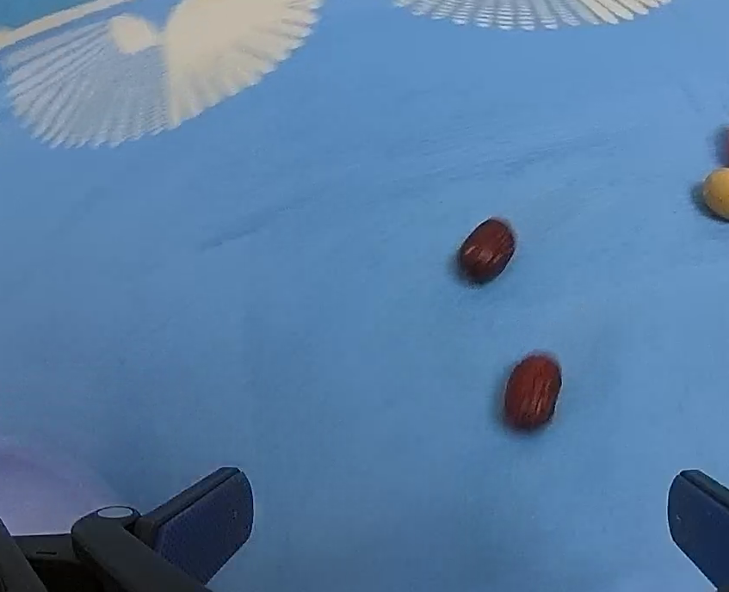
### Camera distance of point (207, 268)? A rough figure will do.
About 33 centimeters

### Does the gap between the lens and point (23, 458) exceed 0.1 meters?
Yes

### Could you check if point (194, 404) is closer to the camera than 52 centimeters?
Yes

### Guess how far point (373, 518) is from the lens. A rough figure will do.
About 24 centimeters

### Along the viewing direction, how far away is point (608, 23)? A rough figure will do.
About 39 centimeters

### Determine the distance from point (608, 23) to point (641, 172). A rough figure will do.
About 15 centimeters

